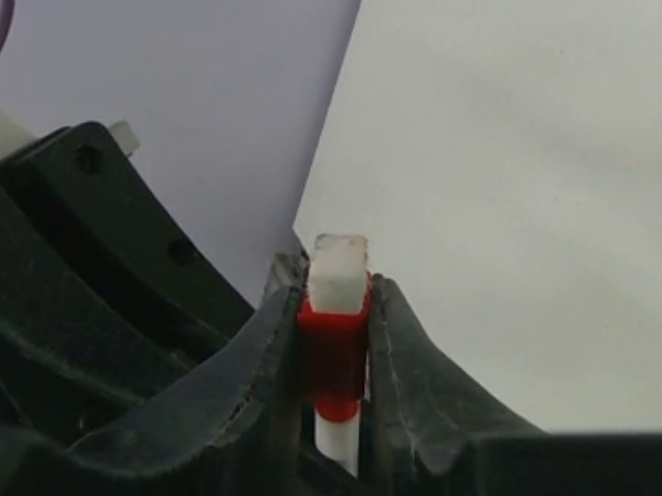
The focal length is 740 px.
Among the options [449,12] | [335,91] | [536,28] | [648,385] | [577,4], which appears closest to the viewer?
[648,385]

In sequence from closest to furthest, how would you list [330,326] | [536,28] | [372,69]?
1. [330,326]
2. [536,28]
3. [372,69]

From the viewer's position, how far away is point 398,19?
62.9 centimetres

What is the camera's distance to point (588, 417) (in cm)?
37.1

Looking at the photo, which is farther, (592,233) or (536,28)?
(536,28)

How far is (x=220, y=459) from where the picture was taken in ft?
0.210

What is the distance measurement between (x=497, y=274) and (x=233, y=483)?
0.405 m

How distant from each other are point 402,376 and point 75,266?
0.362 feet

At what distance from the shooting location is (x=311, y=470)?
0.152 metres

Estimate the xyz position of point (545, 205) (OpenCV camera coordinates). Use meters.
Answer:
(0.125, -0.025, 0.422)

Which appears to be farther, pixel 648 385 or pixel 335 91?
pixel 335 91

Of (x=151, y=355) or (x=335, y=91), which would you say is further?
(x=335, y=91)

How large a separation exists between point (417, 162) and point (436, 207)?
0.163 feet

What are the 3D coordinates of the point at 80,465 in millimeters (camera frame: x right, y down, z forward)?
(-13, 12, 41)

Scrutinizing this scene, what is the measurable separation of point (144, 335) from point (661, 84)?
291 millimetres

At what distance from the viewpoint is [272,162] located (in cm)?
79.8

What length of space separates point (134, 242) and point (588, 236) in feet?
0.916

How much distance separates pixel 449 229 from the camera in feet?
1.685

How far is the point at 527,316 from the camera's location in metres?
0.424

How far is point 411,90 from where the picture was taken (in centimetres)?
59.0

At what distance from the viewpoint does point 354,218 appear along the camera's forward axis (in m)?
0.655

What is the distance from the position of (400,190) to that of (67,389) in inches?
17.56

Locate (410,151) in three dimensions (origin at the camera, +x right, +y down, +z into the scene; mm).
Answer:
(63, -77, 580)
